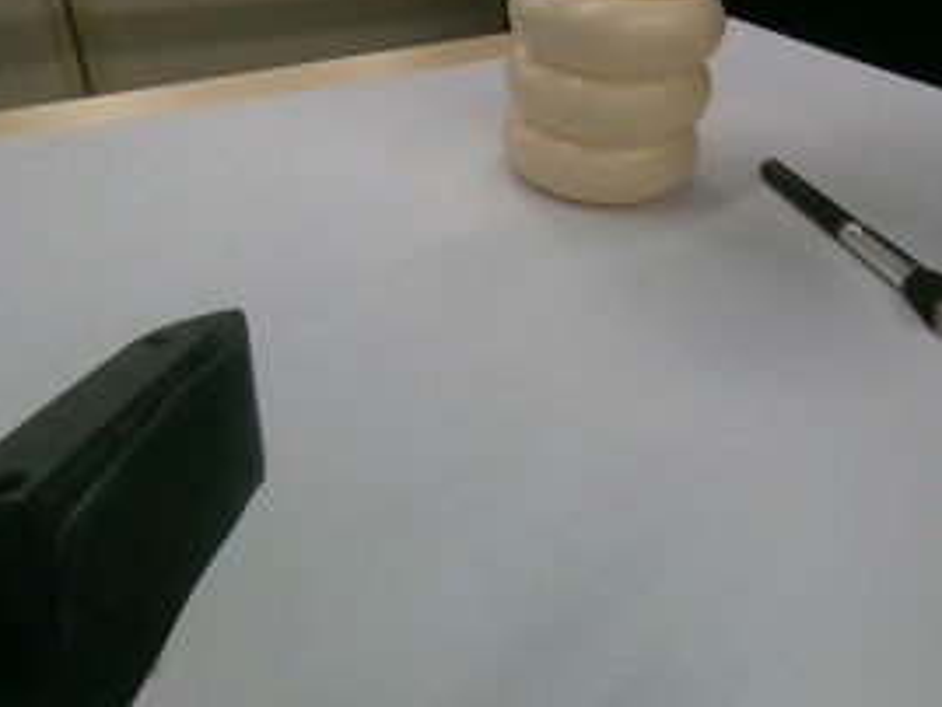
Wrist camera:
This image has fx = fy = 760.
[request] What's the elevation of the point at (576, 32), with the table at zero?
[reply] 84 millimeters
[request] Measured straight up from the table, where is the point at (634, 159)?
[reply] 27 millimeters
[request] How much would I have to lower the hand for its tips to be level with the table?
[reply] 106 millimeters
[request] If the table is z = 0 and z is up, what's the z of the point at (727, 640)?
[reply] 0 millimeters
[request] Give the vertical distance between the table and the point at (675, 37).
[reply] 85 millimeters
